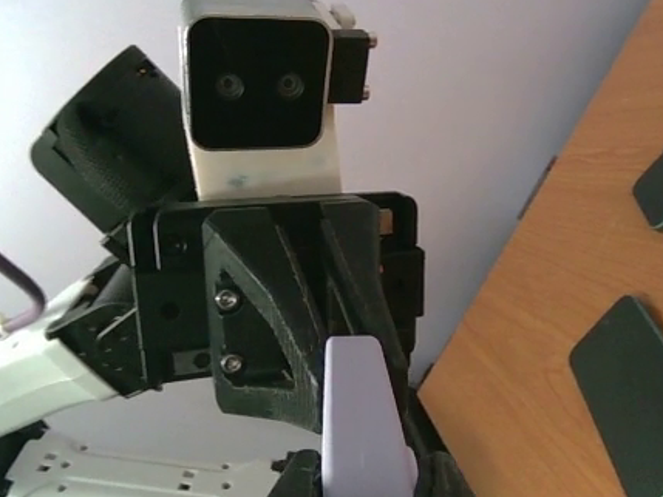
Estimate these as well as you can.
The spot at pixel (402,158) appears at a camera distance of 702 millimetres.
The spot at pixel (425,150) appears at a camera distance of 702 millimetres.
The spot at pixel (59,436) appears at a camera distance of 459 millimetres.
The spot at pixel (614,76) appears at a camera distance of 616 millimetres.
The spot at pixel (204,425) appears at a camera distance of 742 millimetres.
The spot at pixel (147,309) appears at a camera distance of 201 millimetres.
